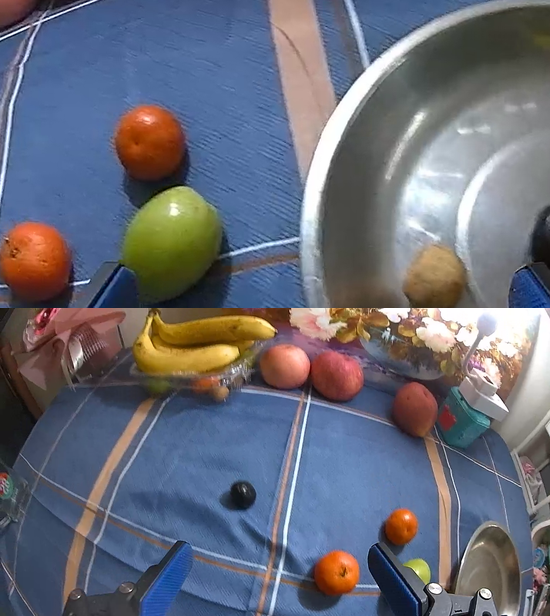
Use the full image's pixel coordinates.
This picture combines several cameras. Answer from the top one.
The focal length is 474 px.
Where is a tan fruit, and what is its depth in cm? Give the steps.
Location: (433, 279)
Endpoints: (410, 306), (459, 257)
Apparent size = sqrt((459 - 410)**2 + (306 - 257)**2) = 69 px
True size ~ 2.6 cm
Distance = focal length * true size / apparent size = 474 * 2.6 / 69 = 17.9 cm
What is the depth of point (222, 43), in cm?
27.0
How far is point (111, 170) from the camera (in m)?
0.238
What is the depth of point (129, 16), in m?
0.306
